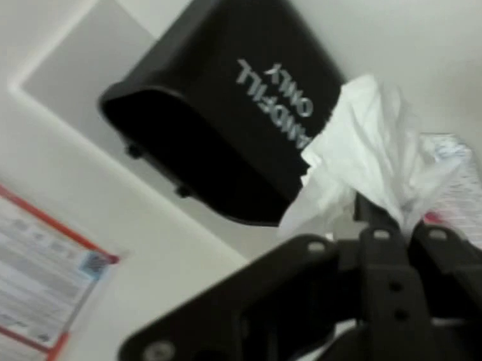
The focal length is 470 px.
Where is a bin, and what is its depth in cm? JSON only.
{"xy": [242, 61], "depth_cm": 37.1}
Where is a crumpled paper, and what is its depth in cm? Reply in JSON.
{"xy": [372, 147], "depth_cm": 15.3}
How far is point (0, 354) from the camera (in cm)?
42.2
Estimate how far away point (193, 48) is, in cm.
35.1
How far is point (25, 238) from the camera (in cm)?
44.9
